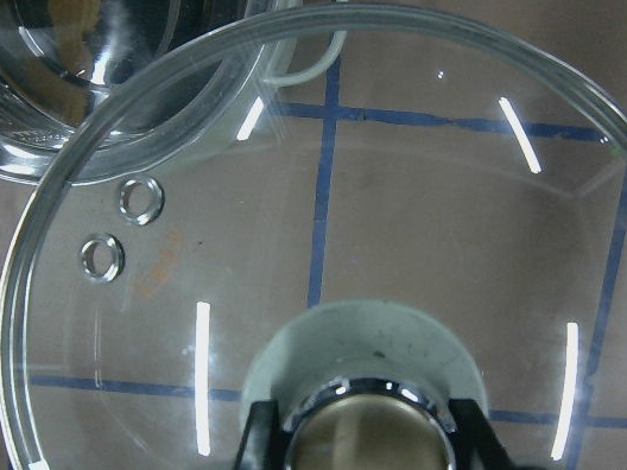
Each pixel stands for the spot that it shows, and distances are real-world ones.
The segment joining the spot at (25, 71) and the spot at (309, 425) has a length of 34.5 centimetres.
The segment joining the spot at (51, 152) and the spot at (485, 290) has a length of 31.8 centimetres.
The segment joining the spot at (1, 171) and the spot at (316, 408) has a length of 24.7 centimetres.
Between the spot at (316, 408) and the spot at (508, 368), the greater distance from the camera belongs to the spot at (508, 368).
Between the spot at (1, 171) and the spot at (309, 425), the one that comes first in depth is the spot at (309, 425).
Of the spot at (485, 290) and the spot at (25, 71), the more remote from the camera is the spot at (485, 290).
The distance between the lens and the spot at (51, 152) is 30.1 centimetres.
